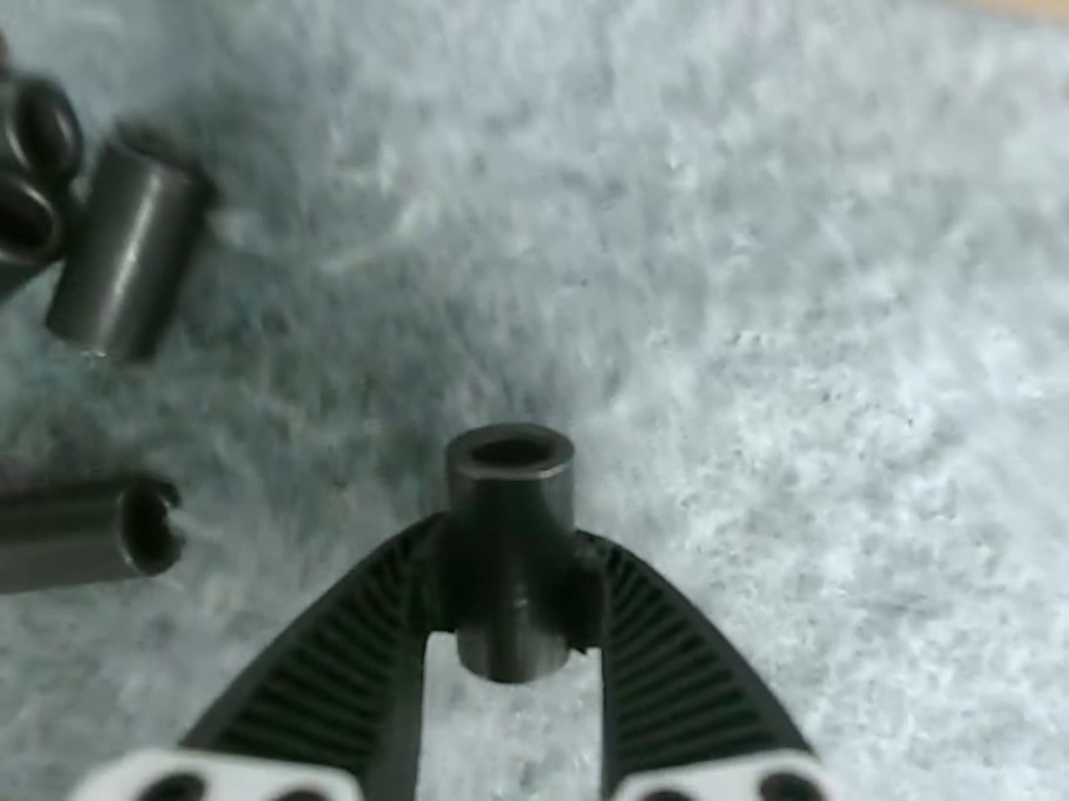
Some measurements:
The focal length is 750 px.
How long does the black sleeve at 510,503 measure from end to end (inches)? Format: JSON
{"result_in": 1.5}

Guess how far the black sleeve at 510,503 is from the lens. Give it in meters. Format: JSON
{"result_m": 0.105}

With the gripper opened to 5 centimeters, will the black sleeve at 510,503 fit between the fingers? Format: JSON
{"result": true}

